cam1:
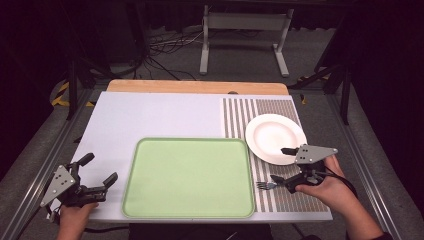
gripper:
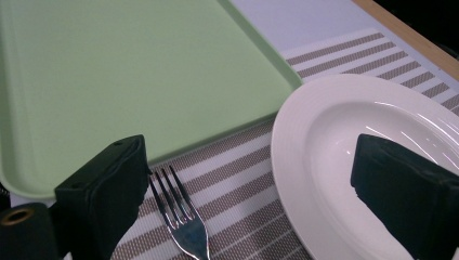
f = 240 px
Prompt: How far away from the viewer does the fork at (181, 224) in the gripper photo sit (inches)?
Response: 6.6 inches.

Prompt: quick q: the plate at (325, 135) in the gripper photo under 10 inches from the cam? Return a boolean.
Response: True

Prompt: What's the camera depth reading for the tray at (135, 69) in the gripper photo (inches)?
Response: 9.5 inches.

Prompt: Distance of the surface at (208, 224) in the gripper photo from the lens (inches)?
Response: 6.7 inches.

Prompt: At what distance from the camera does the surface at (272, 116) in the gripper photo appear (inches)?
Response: 9.0 inches.

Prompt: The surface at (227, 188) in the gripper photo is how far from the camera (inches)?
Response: 7.5 inches.

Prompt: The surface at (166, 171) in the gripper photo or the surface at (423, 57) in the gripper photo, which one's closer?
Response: The surface at (166, 171) in the gripper photo.

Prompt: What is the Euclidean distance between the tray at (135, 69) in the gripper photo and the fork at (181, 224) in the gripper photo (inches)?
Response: 6.4 inches.

